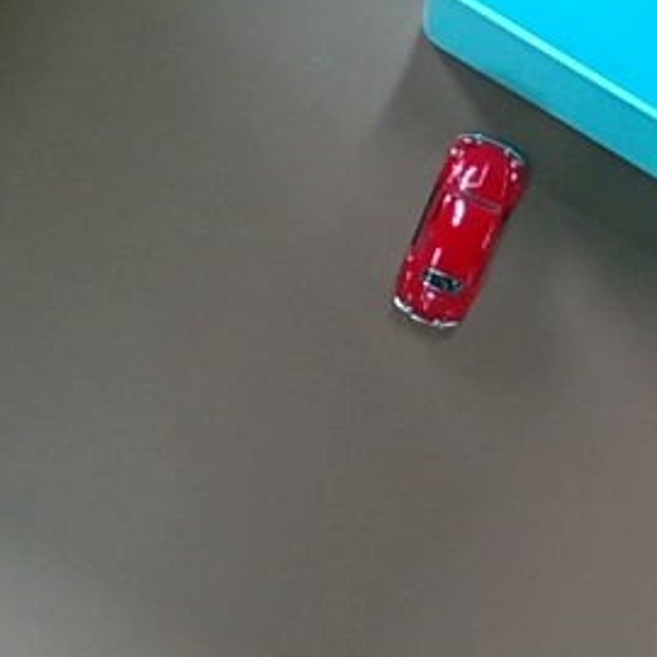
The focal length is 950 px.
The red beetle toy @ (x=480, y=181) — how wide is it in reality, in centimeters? ~4.2 cm
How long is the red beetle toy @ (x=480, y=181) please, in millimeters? ~113 mm
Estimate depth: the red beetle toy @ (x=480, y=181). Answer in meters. ~0.535 m
